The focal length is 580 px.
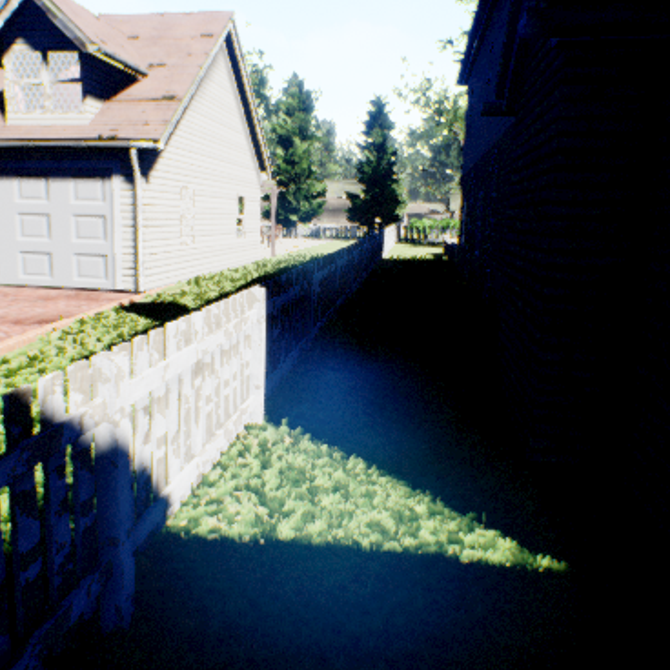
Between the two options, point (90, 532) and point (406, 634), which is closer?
point (90, 532)

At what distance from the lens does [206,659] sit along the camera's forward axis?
272cm

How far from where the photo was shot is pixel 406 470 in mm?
4625

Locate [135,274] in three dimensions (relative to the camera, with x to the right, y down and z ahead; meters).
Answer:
(-4.77, -1.47, 13.63)

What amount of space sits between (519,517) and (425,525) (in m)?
0.72

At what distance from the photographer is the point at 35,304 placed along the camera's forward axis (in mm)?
11969

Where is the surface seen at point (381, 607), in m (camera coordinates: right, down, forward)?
(0.23, 1.41, 3.10)

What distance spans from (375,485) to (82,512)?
7.56 feet

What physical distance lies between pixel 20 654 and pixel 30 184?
45.3 feet

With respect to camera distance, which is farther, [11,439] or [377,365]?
[377,365]

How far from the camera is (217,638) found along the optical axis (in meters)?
2.92

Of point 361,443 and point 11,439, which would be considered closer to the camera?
point 11,439

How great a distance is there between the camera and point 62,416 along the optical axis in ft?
7.98

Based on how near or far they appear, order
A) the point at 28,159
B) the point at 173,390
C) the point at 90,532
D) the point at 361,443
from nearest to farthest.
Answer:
the point at 90,532 → the point at 173,390 → the point at 361,443 → the point at 28,159

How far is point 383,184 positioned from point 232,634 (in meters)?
49.4

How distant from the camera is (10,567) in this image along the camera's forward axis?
3.54 metres

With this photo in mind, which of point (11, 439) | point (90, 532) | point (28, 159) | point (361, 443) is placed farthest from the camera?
point (28, 159)

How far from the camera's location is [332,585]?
10.7 ft

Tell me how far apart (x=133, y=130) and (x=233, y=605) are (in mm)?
12318

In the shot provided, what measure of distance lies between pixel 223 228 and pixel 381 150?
3418 cm

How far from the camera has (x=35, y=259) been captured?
14.0m

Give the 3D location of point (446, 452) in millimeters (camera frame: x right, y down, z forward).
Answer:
(916, 965, 4921)

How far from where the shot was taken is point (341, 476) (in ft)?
14.8
